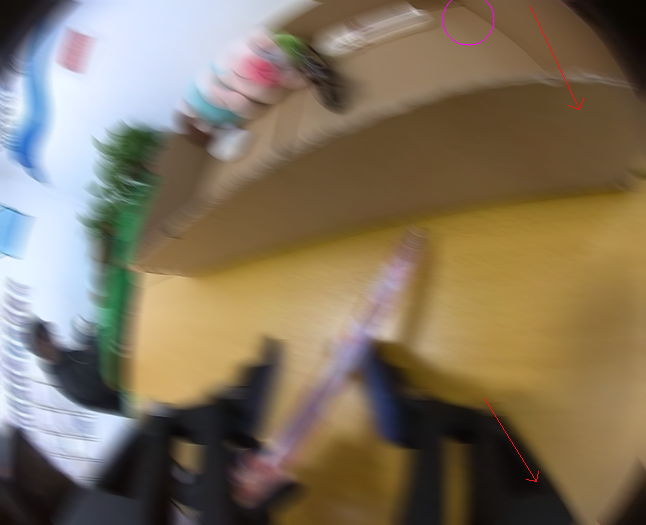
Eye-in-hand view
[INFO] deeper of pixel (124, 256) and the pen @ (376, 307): pixel (124, 256)
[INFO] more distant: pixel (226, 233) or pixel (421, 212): pixel (226, 233)
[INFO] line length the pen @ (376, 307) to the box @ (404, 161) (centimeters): 5.8
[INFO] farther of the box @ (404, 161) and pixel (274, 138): pixel (274, 138)
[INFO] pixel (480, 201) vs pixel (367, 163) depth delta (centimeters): 2.1
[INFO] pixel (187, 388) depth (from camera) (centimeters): 23.2
